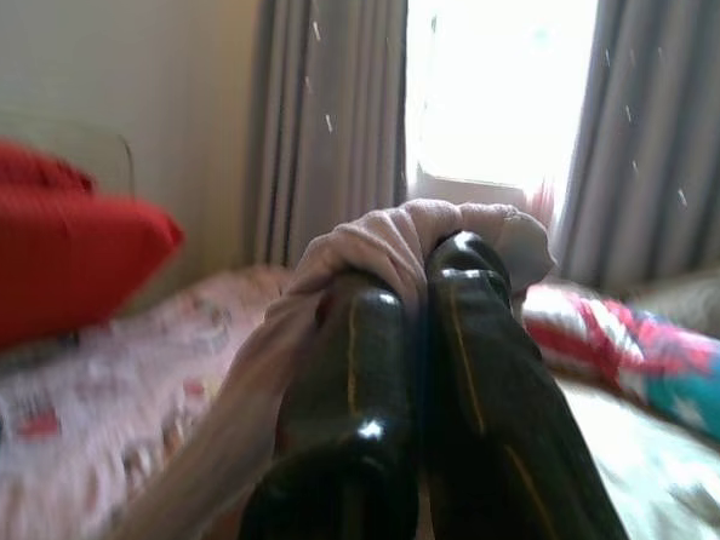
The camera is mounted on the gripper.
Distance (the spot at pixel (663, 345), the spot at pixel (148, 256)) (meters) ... 1.115
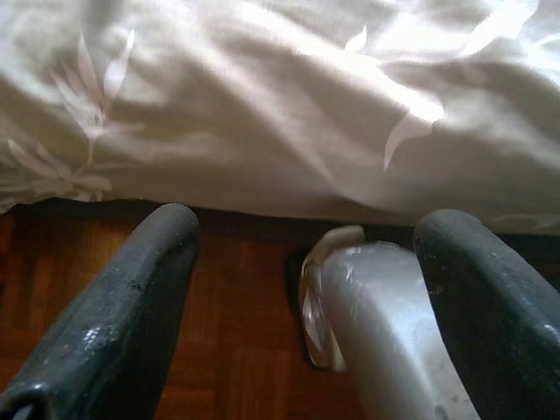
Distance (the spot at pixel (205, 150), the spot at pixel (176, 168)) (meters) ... 0.022
